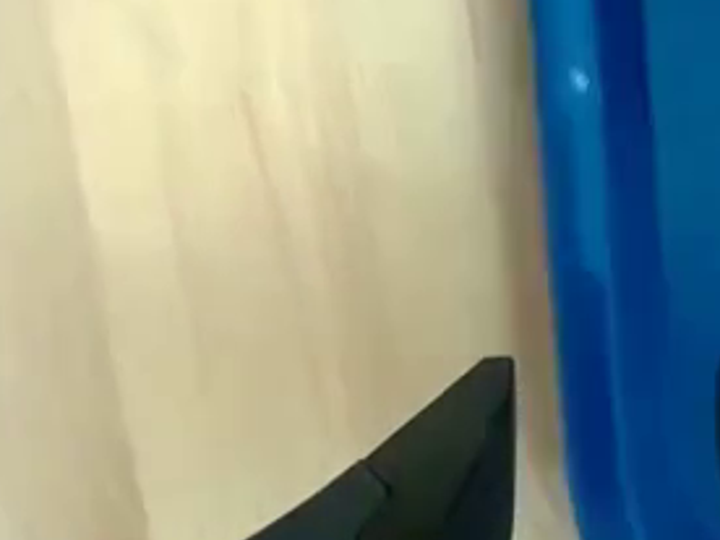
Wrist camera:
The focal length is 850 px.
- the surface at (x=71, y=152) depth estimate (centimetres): 14.7
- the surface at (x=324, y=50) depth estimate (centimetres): 14.3
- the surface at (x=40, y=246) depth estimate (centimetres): 14.8
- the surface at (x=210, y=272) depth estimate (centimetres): 14.6
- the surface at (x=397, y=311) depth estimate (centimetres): 14.4
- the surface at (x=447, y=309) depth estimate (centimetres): 14.3
